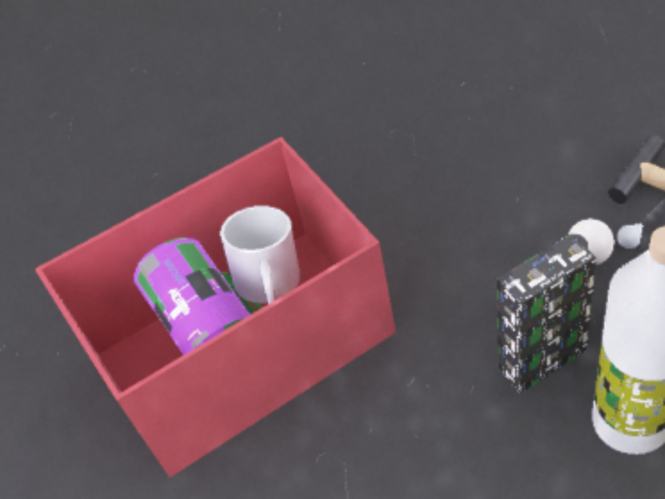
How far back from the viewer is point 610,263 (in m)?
1.145

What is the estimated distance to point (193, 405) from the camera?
3.287 feet

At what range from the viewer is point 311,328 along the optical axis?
3.385ft

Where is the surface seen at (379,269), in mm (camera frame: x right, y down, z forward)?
(51, 21, 1032)

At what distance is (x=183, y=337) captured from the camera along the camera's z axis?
3.303ft

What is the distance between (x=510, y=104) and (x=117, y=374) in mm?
639

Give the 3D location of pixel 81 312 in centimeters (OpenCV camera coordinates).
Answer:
(-27.8, 7.1, 111.7)

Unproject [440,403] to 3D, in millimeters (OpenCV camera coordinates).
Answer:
(121, 173, 1063)

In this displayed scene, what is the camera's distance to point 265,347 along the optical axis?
1.008m

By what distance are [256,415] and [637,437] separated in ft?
1.370

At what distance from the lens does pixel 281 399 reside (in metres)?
1.087

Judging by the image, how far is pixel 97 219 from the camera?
4.324 feet

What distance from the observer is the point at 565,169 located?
125.1cm

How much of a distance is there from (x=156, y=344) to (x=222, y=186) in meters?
0.211

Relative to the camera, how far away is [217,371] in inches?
38.87
